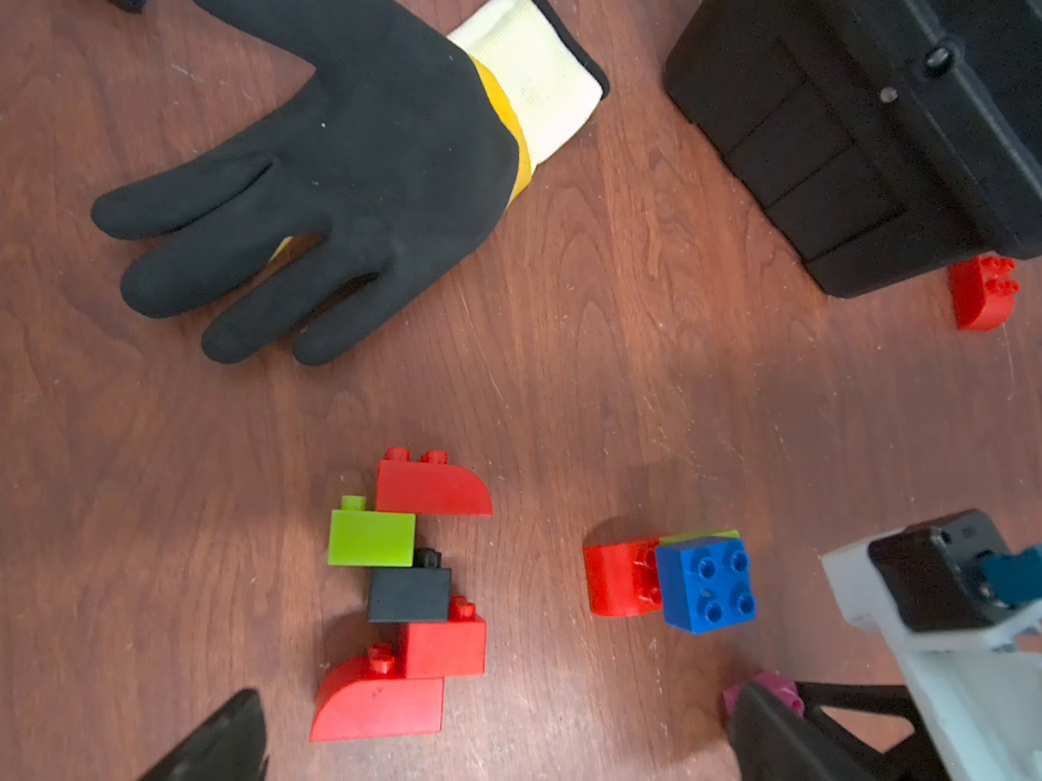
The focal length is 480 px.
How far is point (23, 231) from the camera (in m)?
0.19
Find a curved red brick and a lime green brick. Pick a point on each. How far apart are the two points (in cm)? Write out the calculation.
Curved red brick: pixel (434, 491), depth ~ 19.3 cm
Lime green brick: pixel (371, 539), depth ~ 18.2 cm
Difference in the image plane ~ 2.8 cm
Depth difference = 19.3 - 18.2 = 1.1 cm
Straight-line distance = sqrt(difference in the image plane**2 + depth difference**2) = sqrt(2.8**2 + 1.1**2) = 3.0 cm
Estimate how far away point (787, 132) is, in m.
0.26
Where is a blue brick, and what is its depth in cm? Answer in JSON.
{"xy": [706, 584], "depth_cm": 19.3}
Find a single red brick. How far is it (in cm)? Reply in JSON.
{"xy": [981, 291], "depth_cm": 34.2}
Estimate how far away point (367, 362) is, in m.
0.22
